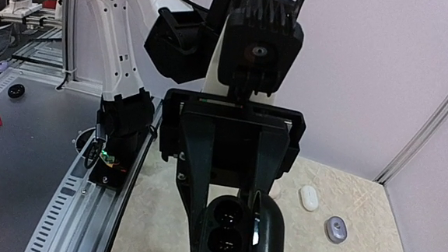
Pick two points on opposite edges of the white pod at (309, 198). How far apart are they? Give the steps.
True span ≈ 6.1 cm
Edges: (307, 185), (311, 211)
Span in pixels = √((311 - 307)² + (211 - 185)²) = 26 px
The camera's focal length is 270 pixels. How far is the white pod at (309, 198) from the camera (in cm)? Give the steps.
Depth = focal length × true span / span in pixels = 270 × 6.1 / 26 = 63.3 cm
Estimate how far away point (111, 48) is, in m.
0.37
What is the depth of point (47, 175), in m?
0.44
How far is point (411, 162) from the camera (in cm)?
67.4
